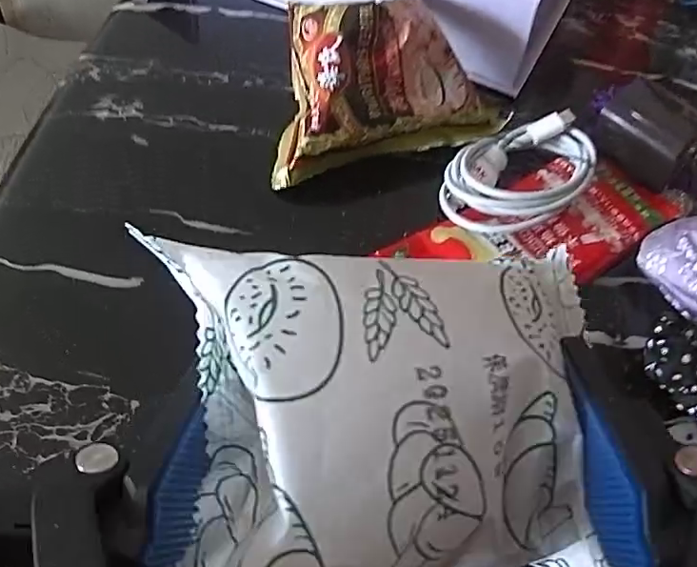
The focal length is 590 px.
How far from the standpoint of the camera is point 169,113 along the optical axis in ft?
0.90

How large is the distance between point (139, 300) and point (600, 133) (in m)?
0.21

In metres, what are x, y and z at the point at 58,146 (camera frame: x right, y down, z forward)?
(-0.145, -0.062, 0.260)

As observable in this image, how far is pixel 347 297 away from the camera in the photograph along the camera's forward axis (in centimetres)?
10.1

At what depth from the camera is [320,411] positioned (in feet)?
0.30

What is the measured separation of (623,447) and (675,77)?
1.047 ft

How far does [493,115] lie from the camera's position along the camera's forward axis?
263 millimetres

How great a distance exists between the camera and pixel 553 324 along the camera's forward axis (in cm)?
11.3

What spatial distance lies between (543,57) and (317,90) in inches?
6.15

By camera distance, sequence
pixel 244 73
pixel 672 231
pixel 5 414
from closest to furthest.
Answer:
pixel 5 414 < pixel 672 231 < pixel 244 73

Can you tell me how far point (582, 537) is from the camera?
9.3 centimetres

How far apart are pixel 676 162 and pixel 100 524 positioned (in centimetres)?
25.3

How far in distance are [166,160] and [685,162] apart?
24.1cm

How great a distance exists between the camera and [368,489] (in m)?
0.09

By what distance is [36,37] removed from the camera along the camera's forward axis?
752 millimetres

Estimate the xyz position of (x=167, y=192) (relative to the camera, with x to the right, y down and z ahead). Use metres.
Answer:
(-0.080, -0.038, 0.248)

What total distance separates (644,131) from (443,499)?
21.1 cm

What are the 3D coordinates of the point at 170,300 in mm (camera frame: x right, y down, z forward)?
(-69, 8, 222)

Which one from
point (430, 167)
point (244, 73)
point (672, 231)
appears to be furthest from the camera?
point (244, 73)

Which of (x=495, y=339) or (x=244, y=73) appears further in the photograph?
(x=244, y=73)

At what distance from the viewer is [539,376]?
0.340ft

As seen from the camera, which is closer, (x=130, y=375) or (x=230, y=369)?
(x=230, y=369)

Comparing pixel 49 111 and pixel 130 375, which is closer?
pixel 130 375
